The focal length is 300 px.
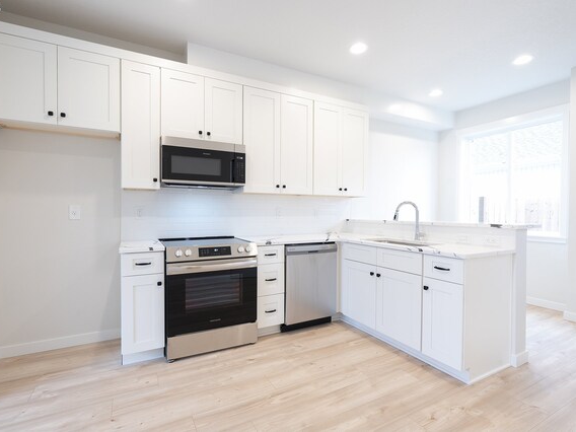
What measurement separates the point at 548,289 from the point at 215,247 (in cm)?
438

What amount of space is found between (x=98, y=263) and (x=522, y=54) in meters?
4.85

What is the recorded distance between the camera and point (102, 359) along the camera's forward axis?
243cm

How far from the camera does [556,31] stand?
282 centimetres

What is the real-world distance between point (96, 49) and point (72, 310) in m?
2.30

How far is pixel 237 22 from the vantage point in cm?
262

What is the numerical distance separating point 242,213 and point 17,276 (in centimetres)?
209

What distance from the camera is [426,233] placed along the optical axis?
9.93 feet

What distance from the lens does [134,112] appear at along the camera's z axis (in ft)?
8.31

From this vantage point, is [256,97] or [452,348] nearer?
[452,348]

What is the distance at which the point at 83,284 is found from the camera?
2.70 metres

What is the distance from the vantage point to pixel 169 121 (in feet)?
8.76

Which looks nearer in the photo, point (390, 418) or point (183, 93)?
point (390, 418)

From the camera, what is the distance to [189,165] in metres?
2.69

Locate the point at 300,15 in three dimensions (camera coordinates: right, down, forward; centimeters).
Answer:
(10, -171, 253)

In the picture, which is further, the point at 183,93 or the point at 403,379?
the point at 183,93

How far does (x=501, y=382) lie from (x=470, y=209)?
11.5ft

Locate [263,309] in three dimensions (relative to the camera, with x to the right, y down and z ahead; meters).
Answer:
(-0.25, 0.92, 2.88)

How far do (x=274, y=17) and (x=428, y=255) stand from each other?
7.79 ft

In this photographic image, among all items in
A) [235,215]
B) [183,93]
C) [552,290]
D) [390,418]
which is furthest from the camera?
[552,290]

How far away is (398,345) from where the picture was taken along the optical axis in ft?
8.99

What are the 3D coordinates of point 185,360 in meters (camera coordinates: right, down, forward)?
(-0.87, 1.21, 2.46)

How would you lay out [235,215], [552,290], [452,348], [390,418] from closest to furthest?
1. [390,418]
2. [452,348]
3. [235,215]
4. [552,290]
